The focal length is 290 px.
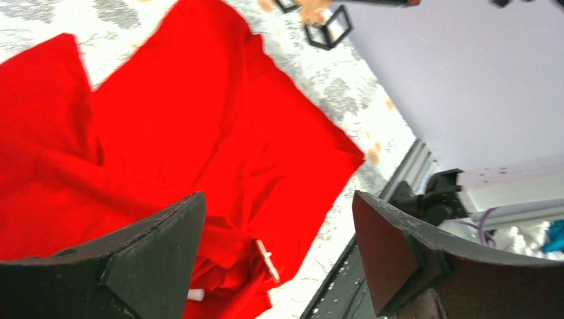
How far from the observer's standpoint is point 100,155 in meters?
0.32

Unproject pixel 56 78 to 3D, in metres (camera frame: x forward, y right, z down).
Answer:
(0.314, -0.252, -0.094)

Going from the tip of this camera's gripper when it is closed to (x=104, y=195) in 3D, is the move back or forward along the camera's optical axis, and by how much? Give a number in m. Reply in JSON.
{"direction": "forward", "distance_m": 0.121}

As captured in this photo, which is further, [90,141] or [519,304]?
[90,141]

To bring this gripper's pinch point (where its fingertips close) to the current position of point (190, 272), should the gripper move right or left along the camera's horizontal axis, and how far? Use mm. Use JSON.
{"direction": "left", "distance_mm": 38}

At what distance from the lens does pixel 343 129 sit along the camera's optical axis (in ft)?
1.96

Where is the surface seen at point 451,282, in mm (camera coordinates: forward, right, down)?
(62, 37, 26)

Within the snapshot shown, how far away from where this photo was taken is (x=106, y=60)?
362 mm

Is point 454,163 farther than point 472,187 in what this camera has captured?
Yes

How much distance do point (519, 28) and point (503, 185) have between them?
1.265ft

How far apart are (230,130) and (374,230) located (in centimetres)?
34.0

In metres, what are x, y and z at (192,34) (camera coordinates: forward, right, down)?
(0.452, -0.145, -0.204)

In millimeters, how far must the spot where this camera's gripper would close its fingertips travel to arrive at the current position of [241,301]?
180

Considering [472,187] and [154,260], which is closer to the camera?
[154,260]

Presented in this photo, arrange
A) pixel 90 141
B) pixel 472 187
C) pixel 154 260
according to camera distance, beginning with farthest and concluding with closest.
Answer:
1. pixel 472 187
2. pixel 90 141
3. pixel 154 260

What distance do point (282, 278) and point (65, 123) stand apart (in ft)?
1.05

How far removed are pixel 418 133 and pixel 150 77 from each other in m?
0.71

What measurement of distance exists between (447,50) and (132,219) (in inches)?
29.53

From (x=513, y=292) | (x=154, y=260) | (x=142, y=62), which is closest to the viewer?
(x=513, y=292)

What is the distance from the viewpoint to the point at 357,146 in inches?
23.72

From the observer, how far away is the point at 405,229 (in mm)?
91

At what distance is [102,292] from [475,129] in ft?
2.82

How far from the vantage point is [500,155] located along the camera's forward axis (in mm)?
725

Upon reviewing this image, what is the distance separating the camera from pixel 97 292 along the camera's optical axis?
0.06 meters

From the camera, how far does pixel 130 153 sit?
334 mm

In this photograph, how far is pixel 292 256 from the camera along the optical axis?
416 millimetres

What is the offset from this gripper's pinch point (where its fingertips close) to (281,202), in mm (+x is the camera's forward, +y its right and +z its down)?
(281, -2, 41)
